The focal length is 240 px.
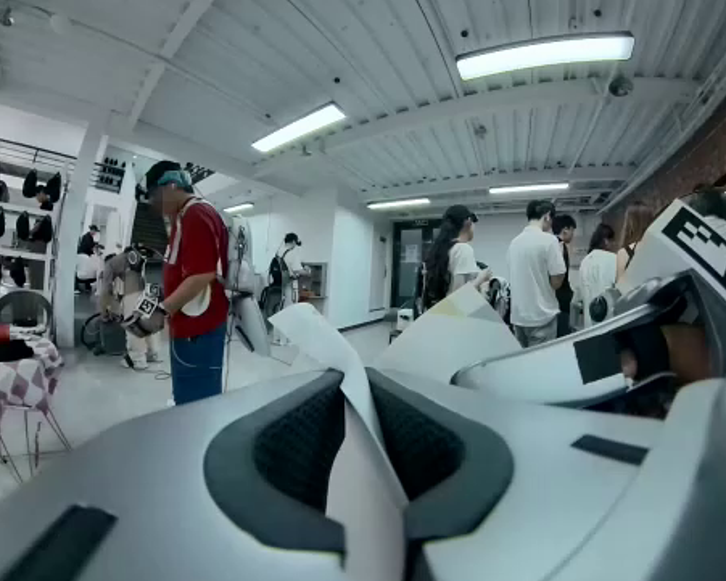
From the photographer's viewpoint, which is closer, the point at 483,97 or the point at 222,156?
the point at 483,97

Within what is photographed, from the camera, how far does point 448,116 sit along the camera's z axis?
6.431 ft

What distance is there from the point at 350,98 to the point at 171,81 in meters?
1.931

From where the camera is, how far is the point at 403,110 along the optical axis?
85.21 inches

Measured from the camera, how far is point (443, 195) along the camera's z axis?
4348mm

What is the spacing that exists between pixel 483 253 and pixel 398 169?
252.4 centimetres

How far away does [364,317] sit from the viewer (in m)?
5.427

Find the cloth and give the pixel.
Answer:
(374,493)

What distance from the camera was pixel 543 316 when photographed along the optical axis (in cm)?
137.4

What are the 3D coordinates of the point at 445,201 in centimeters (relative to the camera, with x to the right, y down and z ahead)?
(163.6, -169.8, 442.9)

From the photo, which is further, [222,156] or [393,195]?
[393,195]

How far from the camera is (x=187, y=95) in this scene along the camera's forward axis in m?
1.733

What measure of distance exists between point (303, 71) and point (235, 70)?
2.172ft

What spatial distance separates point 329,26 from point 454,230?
5.797 ft

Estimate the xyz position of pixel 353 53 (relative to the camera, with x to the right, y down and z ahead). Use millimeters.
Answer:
(-55, -1921, 1415)

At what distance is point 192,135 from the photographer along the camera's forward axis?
2.541 m

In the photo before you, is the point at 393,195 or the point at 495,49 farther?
the point at 393,195

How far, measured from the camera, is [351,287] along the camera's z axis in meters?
4.920
